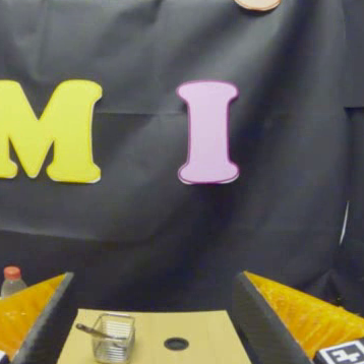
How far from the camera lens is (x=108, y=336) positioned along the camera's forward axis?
583mm

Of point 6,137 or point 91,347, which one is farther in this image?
point 6,137

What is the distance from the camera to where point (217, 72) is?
83.5 cm

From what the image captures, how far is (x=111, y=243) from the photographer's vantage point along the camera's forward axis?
35.01 inches

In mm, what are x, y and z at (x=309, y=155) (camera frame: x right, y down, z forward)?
(358, -73, 869)

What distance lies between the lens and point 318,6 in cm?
79.1

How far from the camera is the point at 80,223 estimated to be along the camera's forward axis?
2.864 feet

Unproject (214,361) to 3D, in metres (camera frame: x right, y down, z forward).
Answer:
(0.074, 0.443, 0.593)

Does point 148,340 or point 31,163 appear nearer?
point 148,340

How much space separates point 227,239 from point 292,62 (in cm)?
61.1

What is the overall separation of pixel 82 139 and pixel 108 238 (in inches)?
12.58

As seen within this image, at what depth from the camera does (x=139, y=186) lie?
87.0cm

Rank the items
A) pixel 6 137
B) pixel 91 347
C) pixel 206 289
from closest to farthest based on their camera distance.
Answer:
1. pixel 91 347
2. pixel 6 137
3. pixel 206 289

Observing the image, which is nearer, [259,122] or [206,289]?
[259,122]

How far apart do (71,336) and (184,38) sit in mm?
924

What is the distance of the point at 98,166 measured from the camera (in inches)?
34.02

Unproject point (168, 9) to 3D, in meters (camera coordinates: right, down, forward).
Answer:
(-0.033, -0.553, 0.803)

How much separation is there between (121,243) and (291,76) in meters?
0.716

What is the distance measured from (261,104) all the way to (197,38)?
0.274 m

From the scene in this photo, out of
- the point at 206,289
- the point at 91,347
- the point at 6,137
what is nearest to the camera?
the point at 91,347

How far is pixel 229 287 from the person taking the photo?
967mm

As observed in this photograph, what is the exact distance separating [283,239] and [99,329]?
584 millimetres

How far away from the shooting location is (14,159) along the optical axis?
2.745 feet
